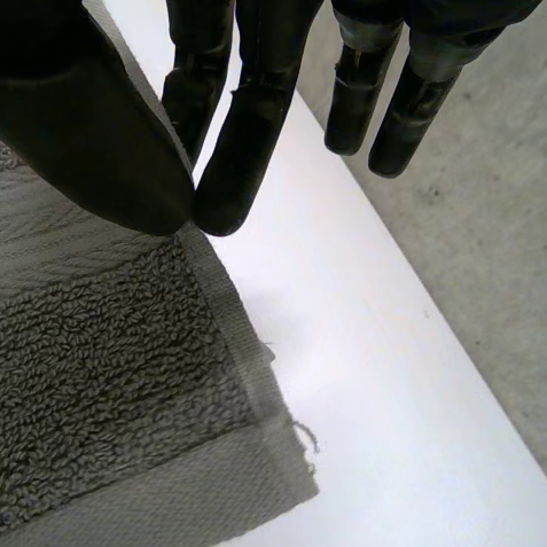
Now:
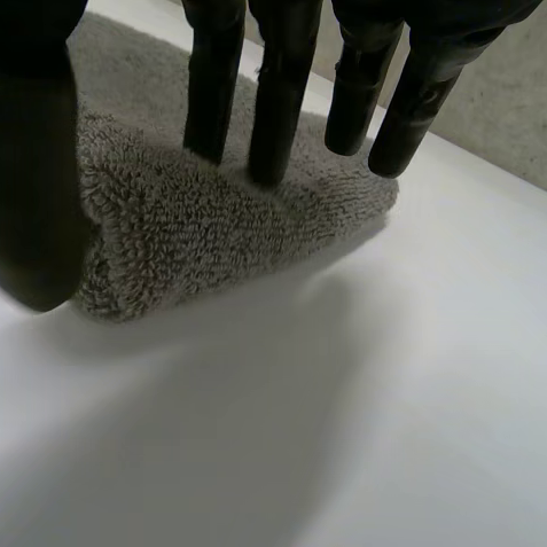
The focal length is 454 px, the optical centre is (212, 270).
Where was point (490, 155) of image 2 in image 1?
[373, 196]
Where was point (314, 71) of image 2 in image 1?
hidden
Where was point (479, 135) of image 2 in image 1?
[373, 175]
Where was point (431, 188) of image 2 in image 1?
[281, 206]
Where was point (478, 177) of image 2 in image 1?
[341, 211]
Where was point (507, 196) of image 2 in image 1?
[352, 237]
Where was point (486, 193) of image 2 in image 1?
[334, 228]
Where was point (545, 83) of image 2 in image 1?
[435, 154]
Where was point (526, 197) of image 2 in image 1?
[370, 245]
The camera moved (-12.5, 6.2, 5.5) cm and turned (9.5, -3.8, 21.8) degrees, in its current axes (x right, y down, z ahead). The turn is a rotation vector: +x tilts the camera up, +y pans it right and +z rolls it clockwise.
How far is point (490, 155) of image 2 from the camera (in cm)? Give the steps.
Match in image 1: (373, 196)
Lens distortion: small
Corrected for the turn = (373, 196) rotated by (-9.5, 3.8, -21.8) degrees = (377, 209)
Parallax in x = 377 - 490 = -113 px
Pixels from centre = 377 - 212 = 165 px
Depth = (focal length * move right - pixels from centre * move ahead) / parallax = (454 * (-12.5) - 165 * 5.5) / (-113) = (-5675 - 907.5) / (-113) = -6582.5 / (-113) = 58.3 cm
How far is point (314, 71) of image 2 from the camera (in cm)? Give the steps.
Match in image 1: hidden, so can't triangulate
Depth by eye: about 69.3 cm
